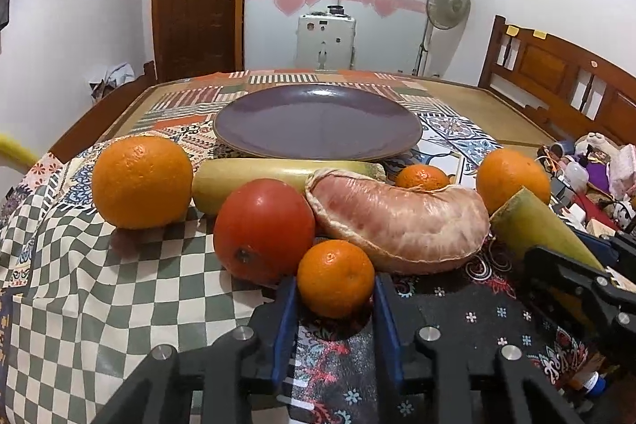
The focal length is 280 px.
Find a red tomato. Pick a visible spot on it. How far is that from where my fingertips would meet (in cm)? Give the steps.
Where the fingertips would meet: at (337, 283), depth ≈ 13.1 cm
Red tomato: at (264, 231), depth ≈ 10.9 cm
Ahead = object depth − fingertip depth = 10.9 − 13.1 = -2.2 cm
Right of the fingertips ≈ -2.9 cm
Down from the fingertips ≈ -2.7 cm
Total distance = √(ahead² + right² + down²) = √((-2.2)² + (-2.9)² + (-2.7)²) = 4.5 cm
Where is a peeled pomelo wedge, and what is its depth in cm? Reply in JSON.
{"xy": [400, 222], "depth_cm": 12.6}
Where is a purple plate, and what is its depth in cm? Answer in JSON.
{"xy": [318, 127], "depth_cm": 25.4}
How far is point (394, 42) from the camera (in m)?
1.90
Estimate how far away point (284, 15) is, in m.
1.63
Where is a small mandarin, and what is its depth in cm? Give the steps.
Pixel: (336, 278)
Opposite edges: (296, 275), (374, 283)
Size in the image = √((374 − 296)² + (283 − 275)²) = 78 px
Real size ≈ 3.2 cm
Distance from the camera = focal length × real size ÷ size in the image = 280 × 3.2 ÷ 78 = 11.5 cm
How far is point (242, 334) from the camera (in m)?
0.08
